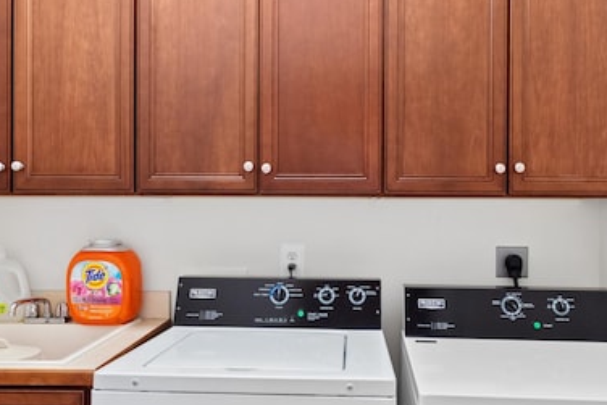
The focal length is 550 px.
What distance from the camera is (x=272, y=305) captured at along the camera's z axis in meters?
1.90

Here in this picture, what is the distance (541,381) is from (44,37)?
1.77 metres

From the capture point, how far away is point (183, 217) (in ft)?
6.81

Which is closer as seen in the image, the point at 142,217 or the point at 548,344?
the point at 548,344

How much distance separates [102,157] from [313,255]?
0.80 meters

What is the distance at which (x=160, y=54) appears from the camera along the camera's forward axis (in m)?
1.76

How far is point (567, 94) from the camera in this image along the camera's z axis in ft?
5.46

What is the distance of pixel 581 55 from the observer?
65.3 inches

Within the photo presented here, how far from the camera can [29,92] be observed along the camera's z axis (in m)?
1.78

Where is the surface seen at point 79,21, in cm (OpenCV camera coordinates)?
(-71, -57, 177)

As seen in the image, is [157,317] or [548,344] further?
[157,317]

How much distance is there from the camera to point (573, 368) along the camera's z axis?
1434mm

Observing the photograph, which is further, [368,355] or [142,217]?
[142,217]

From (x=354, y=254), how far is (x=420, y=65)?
0.73 m

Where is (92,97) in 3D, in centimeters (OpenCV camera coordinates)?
(-67, -33, 177)

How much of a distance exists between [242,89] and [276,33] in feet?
0.68

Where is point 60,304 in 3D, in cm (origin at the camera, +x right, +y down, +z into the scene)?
(-89, 37, 205)

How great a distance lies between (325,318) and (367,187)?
0.49 meters

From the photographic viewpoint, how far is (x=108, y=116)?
69.6 inches

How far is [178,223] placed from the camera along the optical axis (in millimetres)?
2078

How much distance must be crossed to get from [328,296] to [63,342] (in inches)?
36.6
